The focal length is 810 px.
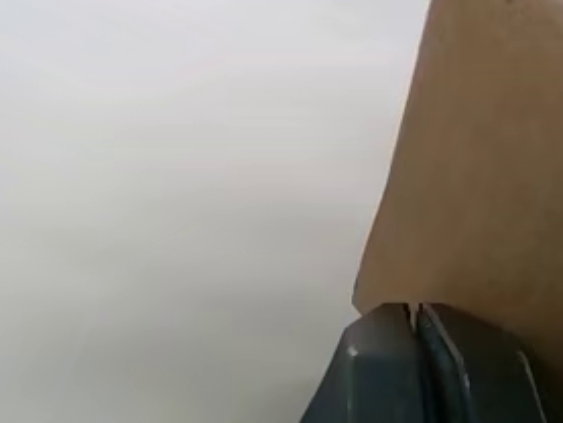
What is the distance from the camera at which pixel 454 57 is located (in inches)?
3.59

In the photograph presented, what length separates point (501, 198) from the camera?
0.086 meters

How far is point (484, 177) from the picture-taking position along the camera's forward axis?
8.8cm

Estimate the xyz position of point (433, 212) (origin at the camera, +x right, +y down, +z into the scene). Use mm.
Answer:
(19, 0, 98)

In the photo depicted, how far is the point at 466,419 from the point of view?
0.213 ft

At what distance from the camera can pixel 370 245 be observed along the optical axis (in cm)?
11.4

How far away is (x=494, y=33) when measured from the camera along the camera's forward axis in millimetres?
84

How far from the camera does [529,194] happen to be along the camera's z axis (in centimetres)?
8.2

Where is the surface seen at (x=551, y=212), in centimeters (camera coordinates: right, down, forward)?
(2.7, 0.0, 7.9)

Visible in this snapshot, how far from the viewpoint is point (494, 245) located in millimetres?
87

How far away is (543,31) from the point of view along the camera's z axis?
0.078 meters
